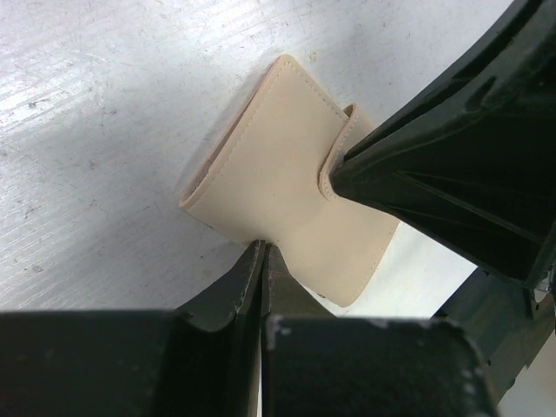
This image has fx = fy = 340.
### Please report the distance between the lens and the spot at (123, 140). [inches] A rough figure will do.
5 in

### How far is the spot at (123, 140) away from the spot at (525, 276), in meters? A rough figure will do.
0.14 m

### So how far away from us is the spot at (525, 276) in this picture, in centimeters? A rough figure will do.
10 cm

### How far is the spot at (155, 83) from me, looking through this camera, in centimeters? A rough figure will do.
12 cm

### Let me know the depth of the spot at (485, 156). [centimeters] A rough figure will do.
9 cm

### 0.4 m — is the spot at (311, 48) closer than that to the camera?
Yes

